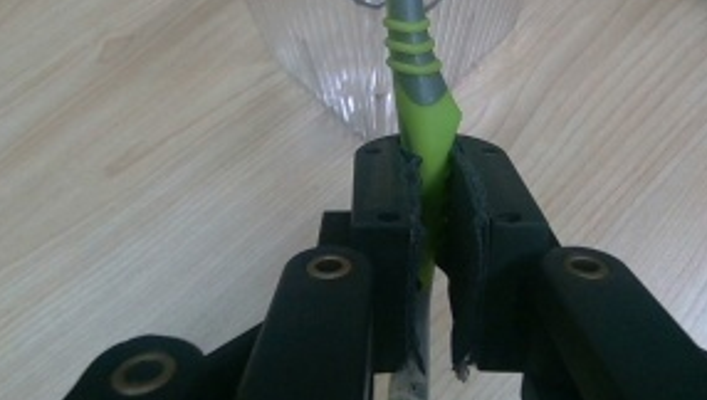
Of the two, pixel <292, 43> and pixel <401, 300>, the one nearest the camera is pixel <401, 300>.
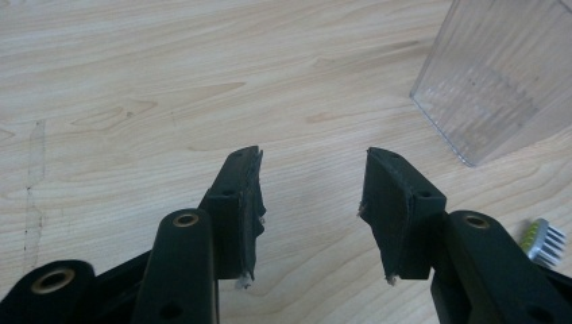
Of the two, pixel <72, 185> and pixel <402, 65>, the one nearest the camera is pixel <72, 185>.
